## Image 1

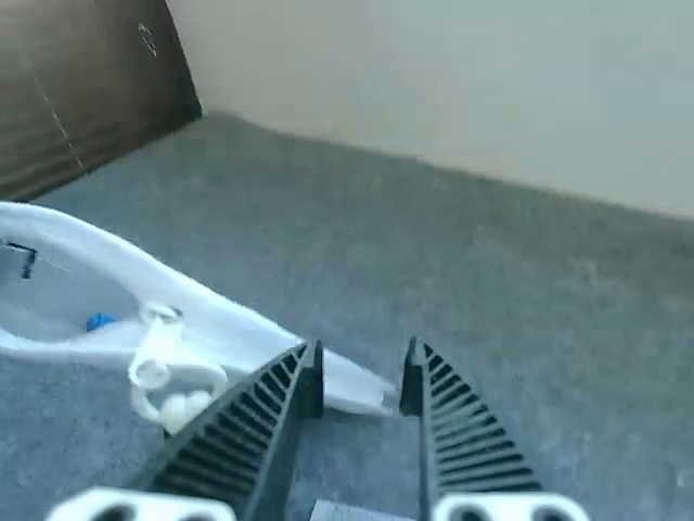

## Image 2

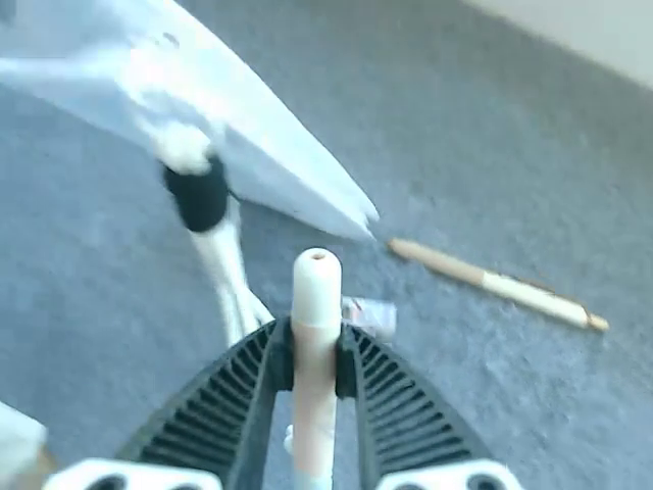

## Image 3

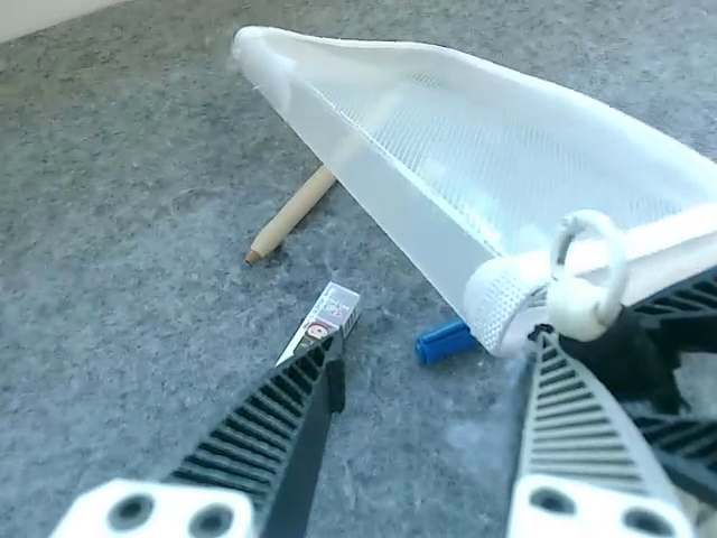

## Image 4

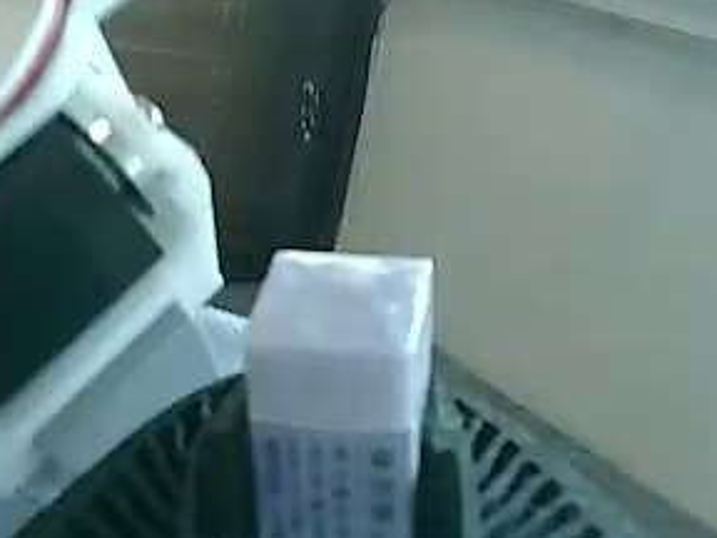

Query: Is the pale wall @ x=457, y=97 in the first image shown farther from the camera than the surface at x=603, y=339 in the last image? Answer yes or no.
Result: no
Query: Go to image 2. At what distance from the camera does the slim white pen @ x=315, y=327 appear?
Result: 5 inches
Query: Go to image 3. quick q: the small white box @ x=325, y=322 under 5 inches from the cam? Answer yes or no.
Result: no
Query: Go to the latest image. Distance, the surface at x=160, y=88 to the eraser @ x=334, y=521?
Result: 24 inches
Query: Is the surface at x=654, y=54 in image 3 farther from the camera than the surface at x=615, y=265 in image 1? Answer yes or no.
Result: no
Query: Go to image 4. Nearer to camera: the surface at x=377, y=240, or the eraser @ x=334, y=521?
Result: the eraser @ x=334, y=521
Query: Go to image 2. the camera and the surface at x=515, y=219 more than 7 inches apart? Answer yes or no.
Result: yes
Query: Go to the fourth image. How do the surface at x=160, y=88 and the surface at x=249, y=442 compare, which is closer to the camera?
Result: the surface at x=249, y=442
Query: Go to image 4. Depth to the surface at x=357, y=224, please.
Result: 31 inches
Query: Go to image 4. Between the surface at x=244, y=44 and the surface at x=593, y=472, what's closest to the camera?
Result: the surface at x=593, y=472
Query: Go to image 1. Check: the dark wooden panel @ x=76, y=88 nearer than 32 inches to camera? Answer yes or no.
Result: yes
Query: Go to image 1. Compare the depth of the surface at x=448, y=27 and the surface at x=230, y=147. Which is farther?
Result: the surface at x=230, y=147
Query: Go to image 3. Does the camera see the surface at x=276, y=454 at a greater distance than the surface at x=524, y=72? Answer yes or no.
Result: no
